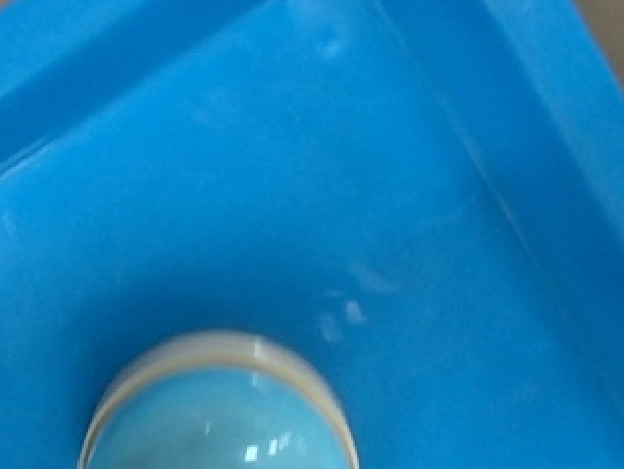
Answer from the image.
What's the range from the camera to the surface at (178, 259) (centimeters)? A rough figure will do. 18 cm
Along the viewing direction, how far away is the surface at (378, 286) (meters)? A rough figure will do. 0.19 m
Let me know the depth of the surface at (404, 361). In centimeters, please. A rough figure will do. 19 cm
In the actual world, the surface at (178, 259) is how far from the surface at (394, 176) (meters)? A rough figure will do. 0.05 m
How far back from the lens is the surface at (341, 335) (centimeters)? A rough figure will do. 19 cm
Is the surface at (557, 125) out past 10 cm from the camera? yes
